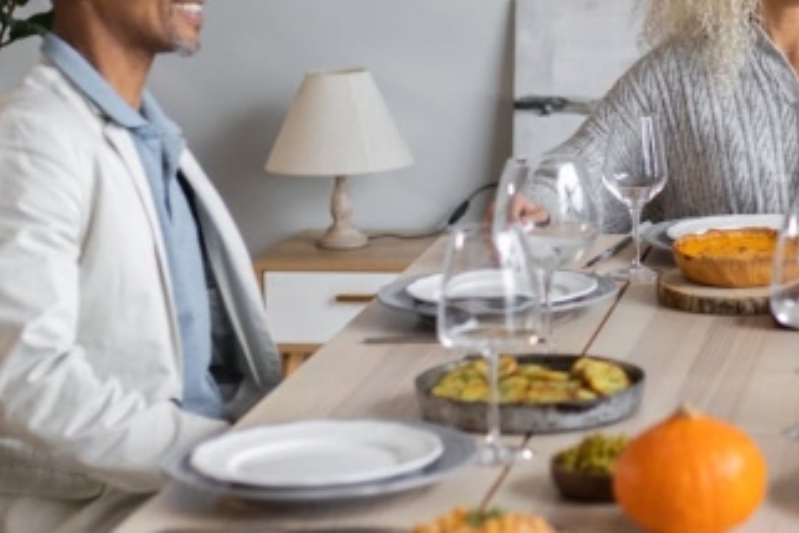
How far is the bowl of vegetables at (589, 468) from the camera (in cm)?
189.3
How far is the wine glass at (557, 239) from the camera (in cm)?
257.0
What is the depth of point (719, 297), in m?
2.684
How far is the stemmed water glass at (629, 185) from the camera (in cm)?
295.7
